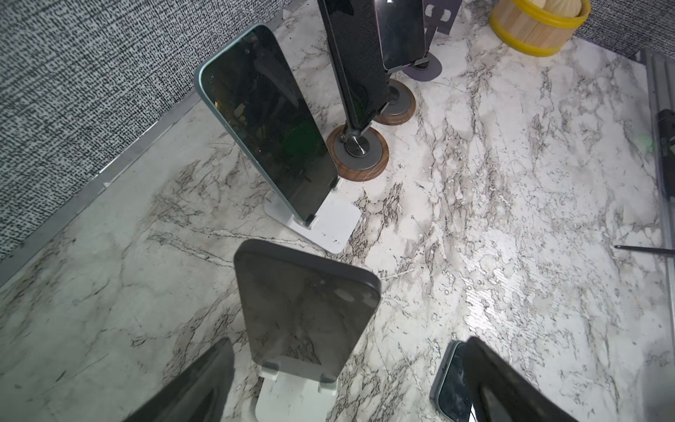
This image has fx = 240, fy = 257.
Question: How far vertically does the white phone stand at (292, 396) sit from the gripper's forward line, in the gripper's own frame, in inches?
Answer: Just 6.4 in down.

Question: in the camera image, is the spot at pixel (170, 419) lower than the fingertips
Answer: Yes.

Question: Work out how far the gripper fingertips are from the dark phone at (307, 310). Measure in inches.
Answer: Roughly 1.5 in.

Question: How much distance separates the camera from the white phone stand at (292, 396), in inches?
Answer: 9.0 in or so.

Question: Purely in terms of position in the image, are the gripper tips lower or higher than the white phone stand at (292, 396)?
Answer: The gripper tips are higher in the image.

